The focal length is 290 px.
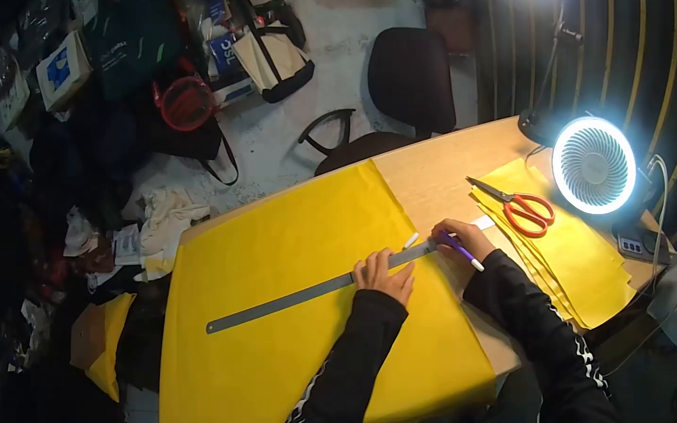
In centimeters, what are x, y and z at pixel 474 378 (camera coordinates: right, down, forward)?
(19.8, 23.6, 33.3)

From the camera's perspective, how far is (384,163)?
2.355 ft

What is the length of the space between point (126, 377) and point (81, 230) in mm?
960

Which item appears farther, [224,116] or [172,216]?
[172,216]

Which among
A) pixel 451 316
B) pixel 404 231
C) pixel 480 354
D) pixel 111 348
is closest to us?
pixel 480 354

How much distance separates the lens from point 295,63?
1.017 meters

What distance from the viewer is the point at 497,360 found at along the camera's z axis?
0.340 meters

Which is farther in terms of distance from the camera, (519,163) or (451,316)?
(519,163)

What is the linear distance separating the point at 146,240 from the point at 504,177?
5.305 feet

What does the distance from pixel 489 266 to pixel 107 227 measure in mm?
1903

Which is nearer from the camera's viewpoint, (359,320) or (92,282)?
(359,320)

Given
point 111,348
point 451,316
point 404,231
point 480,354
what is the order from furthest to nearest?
point 111,348 → point 404,231 → point 451,316 → point 480,354

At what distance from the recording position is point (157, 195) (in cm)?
131.7

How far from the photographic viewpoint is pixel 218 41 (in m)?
0.884

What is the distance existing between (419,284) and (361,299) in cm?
10.7

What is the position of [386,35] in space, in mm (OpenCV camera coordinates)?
(197, -741, 1036)

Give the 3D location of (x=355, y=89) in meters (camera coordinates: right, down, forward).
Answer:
(0.077, -0.574, 1.278)

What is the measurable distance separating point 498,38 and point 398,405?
4.253 feet

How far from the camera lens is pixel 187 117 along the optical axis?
100.4 cm

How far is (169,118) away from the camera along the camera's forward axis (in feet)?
3.134

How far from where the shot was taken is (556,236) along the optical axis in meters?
0.437

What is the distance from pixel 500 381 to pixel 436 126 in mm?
984

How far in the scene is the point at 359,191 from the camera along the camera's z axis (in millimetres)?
672
